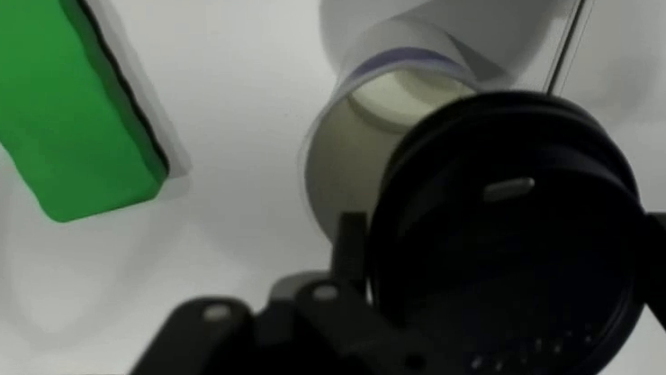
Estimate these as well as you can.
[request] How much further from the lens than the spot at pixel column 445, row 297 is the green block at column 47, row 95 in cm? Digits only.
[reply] 12.7
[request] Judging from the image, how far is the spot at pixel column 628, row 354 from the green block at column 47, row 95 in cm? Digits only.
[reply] 32.4
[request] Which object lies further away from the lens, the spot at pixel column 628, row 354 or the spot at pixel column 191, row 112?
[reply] spot at pixel column 628, row 354
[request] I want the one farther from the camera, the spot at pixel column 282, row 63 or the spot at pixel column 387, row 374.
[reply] spot at pixel column 282, row 63
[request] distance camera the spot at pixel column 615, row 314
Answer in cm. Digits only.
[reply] 15.4
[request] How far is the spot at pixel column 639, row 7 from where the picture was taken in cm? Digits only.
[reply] 26.7
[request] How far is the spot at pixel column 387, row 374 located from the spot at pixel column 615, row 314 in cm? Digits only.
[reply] 8.7
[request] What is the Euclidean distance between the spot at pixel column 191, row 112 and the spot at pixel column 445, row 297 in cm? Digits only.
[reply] 18.4
